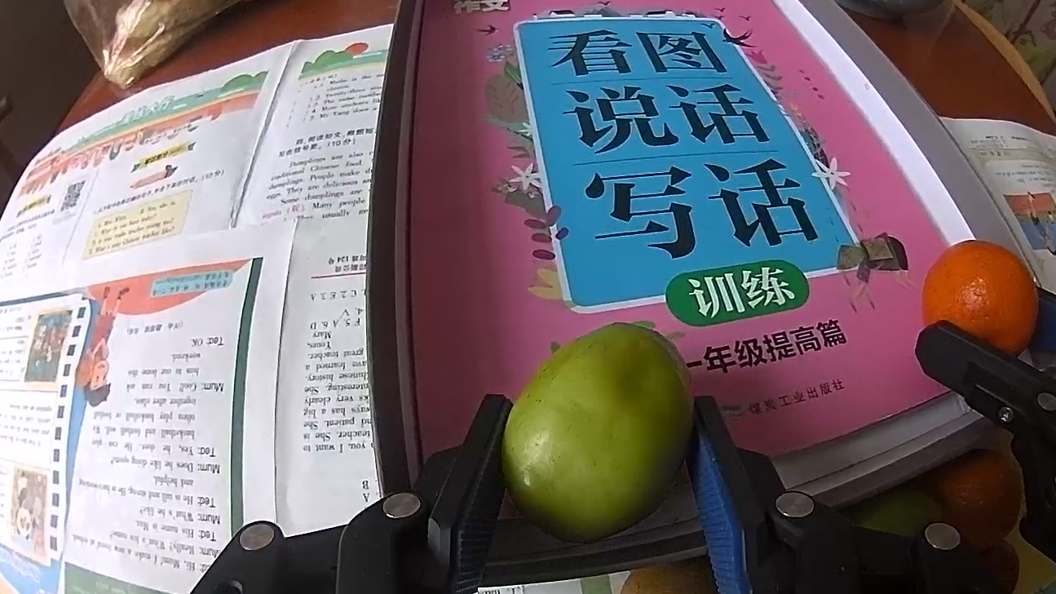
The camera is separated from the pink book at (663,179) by 7.1 inches.
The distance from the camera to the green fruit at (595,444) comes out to 3.6 inches.
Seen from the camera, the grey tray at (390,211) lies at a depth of 5.6 inches.
